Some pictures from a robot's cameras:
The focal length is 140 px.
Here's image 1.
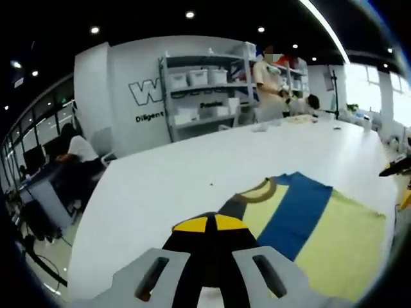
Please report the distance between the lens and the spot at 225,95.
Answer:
around 2.84 m
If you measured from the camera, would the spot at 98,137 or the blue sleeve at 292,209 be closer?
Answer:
the blue sleeve at 292,209
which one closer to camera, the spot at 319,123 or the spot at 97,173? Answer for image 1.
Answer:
the spot at 319,123
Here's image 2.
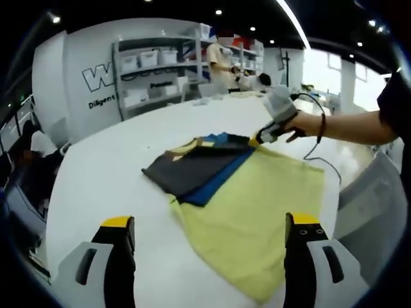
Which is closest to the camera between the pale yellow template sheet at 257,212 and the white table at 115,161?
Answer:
the pale yellow template sheet
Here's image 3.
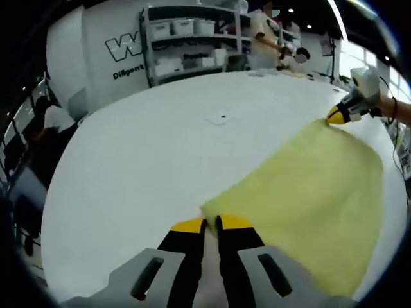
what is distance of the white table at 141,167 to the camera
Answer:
around 0.19 m
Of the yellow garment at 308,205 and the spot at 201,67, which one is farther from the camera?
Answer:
the spot at 201,67
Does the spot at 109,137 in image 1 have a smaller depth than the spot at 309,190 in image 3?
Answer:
no
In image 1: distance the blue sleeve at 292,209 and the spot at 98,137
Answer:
around 2.24 m
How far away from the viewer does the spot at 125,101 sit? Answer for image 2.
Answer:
around 1.60 m
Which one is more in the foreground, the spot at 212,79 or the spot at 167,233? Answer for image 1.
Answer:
the spot at 167,233
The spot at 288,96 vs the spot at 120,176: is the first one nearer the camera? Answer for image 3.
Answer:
no
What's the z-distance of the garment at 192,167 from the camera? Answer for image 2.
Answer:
around 0.35 m
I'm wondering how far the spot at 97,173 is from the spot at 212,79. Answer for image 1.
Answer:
around 2.21 m
